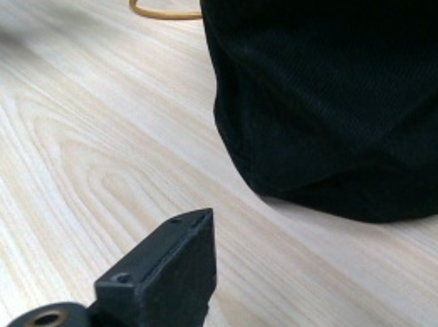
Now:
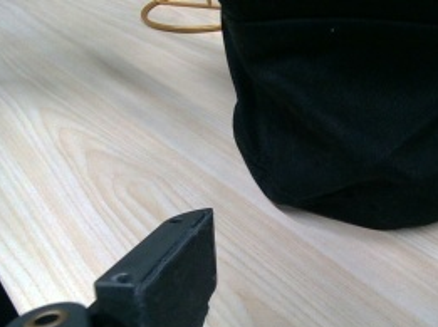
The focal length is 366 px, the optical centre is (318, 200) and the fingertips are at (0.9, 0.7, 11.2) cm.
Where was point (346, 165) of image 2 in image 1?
[333, 151]
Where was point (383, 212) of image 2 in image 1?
[376, 203]
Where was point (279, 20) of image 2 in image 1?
out of view
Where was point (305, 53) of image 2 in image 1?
[283, 23]
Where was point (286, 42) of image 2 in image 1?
[260, 11]
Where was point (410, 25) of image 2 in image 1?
out of view
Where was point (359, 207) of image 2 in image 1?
[350, 198]
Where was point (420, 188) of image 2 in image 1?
[416, 177]
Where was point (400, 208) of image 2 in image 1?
[394, 199]
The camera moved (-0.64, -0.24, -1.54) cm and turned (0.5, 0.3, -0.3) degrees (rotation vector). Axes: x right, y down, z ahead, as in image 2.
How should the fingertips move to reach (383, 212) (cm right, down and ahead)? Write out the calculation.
Same point in image 1: (376, 203)
Lens distortion: small
Corrected for the turn = (376, 203) rotated by (-0.5, -0.3, 0.3) degrees = (374, 206)
Parallax in x = 374 - 383 = -9 px, too small to triangulate
Depth by eye ≈ 16.9 cm
Right of the camera = (x - centre x) × depth / focal length = (383 - 318) × 16.9 / 366 = 3.0 cm
Down from the camera = (y - centre y) × depth / focal length = (212 - 200) × 16.9 / 366 = 0.6 cm
From the fingertips = (right, down, depth) - fingertips = (3.0, 0.6, 16.9) - (0.9, 0.7, 11.2) = (2.1, -0.1, 5.7) cm
Between the fingers? no
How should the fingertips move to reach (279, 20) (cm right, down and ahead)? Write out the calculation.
Same point in image 1: out of view, so can't triangulate
Depth by eye ≈ 12.9 cm
Right of the camera = (x - centre x) × depth / focal length = (279 - 318) × 12.9 / 366 = -1.4 cm
Down from the camera = (y - centre y) × depth / focal length = (20 - 200) × 12.9 / 366 = -6.3 cm
From the fingertips = (right, down, depth) - fingertips = (-1.4, -6.3, 12.9) - (0.9, 0.7, 11.2) = (-2.3, -7.0, 1.7) cm
Between the fingers? no
